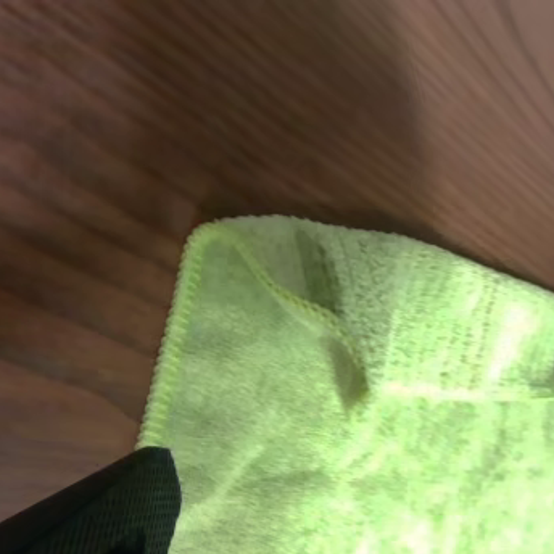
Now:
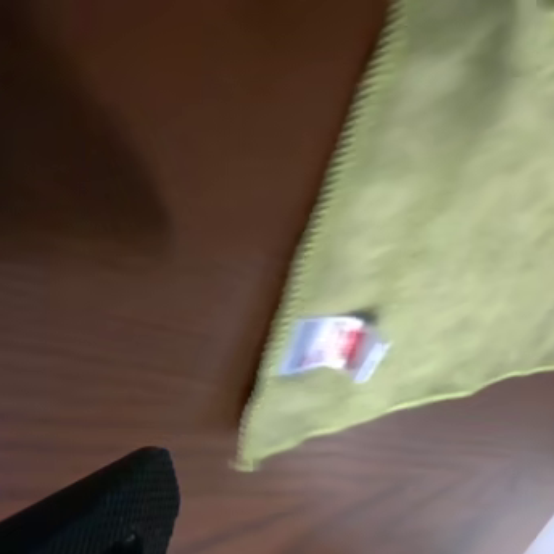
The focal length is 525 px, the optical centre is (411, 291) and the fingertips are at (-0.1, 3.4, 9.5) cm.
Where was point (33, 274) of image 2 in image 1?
out of view
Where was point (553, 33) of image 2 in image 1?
[329, 434]
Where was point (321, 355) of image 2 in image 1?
out of view
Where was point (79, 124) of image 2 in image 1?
out of view
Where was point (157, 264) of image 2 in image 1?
out of view
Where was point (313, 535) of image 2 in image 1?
out of view
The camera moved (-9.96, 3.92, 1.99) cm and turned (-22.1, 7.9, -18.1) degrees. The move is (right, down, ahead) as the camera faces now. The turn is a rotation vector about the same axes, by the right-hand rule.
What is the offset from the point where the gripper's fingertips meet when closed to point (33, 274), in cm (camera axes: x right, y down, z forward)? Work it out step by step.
Match in image 1: out of view, so can't triangulate
Depth by eye: about 10.4 cm
Right of the camera = (x - centre x) * depth / focal length = (33 - 411) * 10.4 / 525 = -7.5 cm
Down from the camera = (y - centre y) * depth / focal length = (274 - 291) * 10.4 / 525 = -0.3 cm
From the fingertips = (right, down, depth) - fingertips = (-7.5, -0.3, 10.4) - (-0.1, 3.4, 9.5) = (-7.4, -3.7, 0.9) cm
Between the fingers? no
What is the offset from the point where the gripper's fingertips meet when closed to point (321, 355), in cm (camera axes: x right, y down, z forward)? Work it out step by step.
Match in image 1: out of view, so can't triangulate
Depth by eye: about 18.2 cm
Right of the camera = (x - centre x) * depth / focal length = (321 - 411) * 18.2 / 525 = -3.1 cm
Down from the camera = (y - centre y) * depth / focal length = (355 - 291) * 18.2 / 525 = 2.2 cm
From the fingertips = (right, down, depth) - fingertips = (-3.1, 2.2, 18.2) - (-0.1, 3.4, 9.5) = (-3.0, -1.2, 8.7) cm
Between the fingers? no
